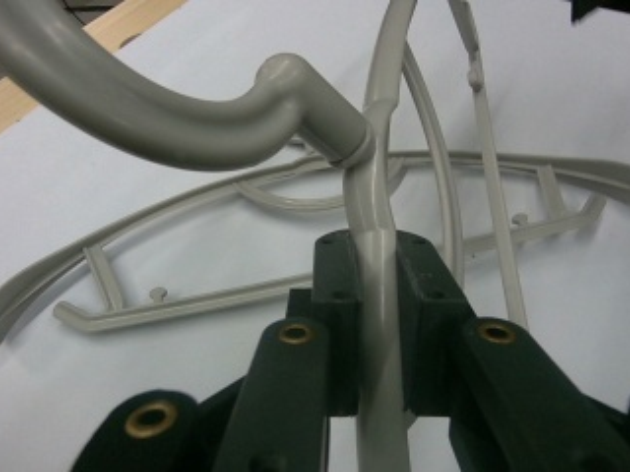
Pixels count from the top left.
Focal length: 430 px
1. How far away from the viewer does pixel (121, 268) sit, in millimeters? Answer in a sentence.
From where the picture was taken, pixel (121, 268) is about 279mm away.
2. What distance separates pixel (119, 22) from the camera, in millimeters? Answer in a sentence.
Pixel (119, 22) is at a depth of 470mm.
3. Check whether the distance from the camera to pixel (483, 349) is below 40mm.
Nope.
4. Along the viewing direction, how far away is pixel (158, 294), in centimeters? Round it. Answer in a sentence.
Pixel (158, 294) sits 26cm from the camera.
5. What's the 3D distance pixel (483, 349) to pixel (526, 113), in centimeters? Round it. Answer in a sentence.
The vector from pixel (483, 349) to pixel (526, 113) has a length of 33cm.
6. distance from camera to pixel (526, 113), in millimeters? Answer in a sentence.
From the lens, pixel (526, 113) is about 340mm away.
